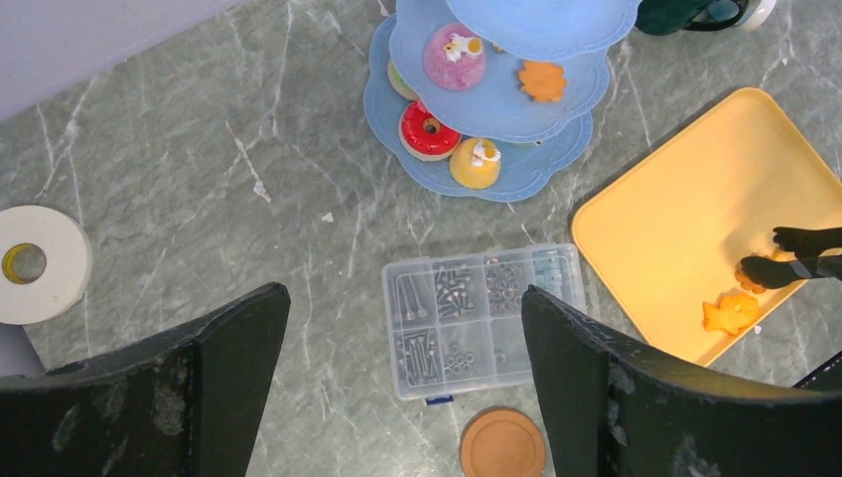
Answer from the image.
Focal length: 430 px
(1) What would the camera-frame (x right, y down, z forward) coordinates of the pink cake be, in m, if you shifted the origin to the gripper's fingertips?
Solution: (0.035, -0.168, 0.205)
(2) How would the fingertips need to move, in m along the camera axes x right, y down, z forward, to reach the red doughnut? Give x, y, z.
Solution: (0.018, -0.125, 0.306)
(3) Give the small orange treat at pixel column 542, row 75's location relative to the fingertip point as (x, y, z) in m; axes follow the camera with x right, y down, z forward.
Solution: (0.116, -0.166, 0.233)
